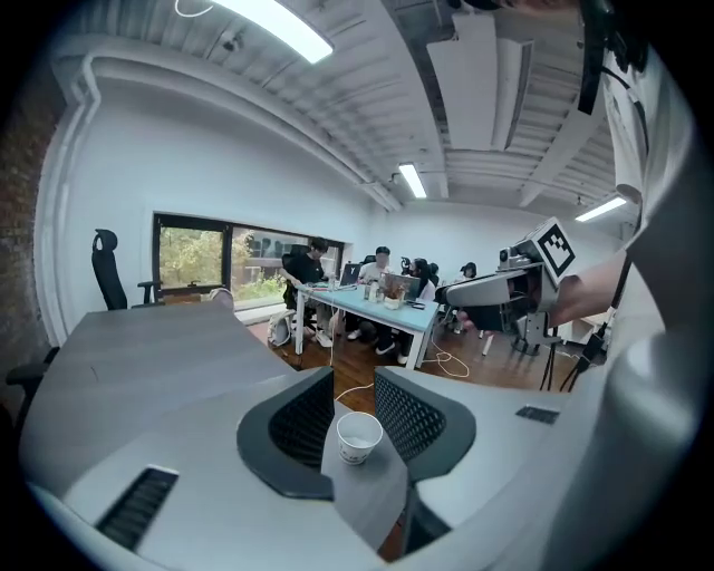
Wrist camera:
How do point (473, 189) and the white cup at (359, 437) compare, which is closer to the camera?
white cup at (359, 437)
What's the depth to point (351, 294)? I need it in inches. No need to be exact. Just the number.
58
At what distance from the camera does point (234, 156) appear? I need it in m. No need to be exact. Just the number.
1.46
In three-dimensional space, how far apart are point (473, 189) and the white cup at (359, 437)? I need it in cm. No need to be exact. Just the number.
463
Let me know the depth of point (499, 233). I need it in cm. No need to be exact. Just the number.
293
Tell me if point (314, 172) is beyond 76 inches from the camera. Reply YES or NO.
YES.
